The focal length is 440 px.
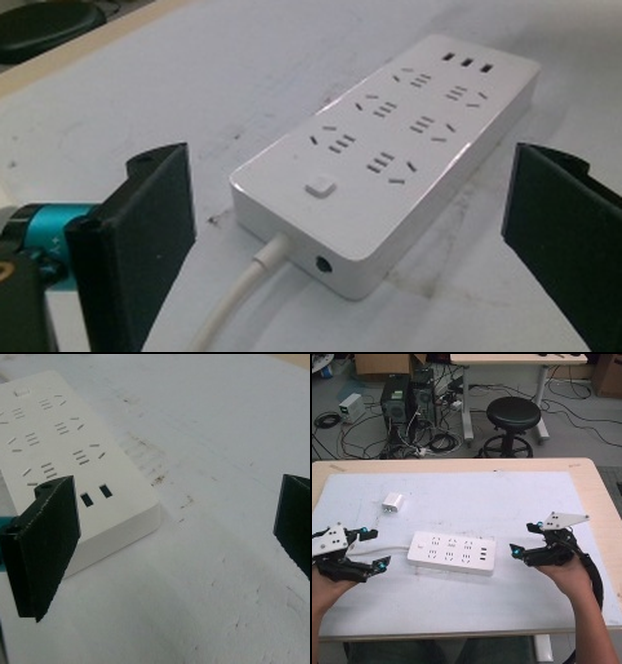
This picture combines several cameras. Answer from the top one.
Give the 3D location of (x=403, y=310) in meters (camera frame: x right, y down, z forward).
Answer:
(0.041, 0.060, 0.196)

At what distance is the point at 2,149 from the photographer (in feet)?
0.99

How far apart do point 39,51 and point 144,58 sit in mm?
862

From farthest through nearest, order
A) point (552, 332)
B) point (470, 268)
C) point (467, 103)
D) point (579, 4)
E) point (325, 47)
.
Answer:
point (579, 4), point (325, 47), point (467, 103), point (470, 268), point (552, 332)

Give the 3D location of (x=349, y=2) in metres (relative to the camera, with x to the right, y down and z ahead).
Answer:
(0.042, -0.189, 0.472)

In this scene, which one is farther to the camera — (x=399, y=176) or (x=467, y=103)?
(x=467, y=103)

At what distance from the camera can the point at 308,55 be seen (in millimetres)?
382

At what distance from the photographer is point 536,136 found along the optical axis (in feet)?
0.93

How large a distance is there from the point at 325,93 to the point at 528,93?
141 millimetres

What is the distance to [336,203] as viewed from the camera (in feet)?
0.68

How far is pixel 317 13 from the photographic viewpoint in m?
0.45

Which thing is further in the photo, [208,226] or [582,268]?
[208,226]

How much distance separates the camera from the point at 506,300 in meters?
0.20

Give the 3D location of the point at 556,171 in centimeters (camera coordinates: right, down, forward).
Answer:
(5.0, -0.1, 8.8)

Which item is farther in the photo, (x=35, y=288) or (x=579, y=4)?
(x=579, y=4)

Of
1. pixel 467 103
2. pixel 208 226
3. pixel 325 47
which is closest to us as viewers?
pixel 208 226

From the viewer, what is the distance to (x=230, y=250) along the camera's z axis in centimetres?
22.6

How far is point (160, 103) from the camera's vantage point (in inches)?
13.23

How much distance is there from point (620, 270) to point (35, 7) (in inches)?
59.05

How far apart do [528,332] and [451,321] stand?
0.03 metres

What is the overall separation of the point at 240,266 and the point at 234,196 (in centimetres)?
3.5

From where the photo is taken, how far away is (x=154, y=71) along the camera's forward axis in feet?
1.23

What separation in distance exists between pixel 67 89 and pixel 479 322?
1.153ft
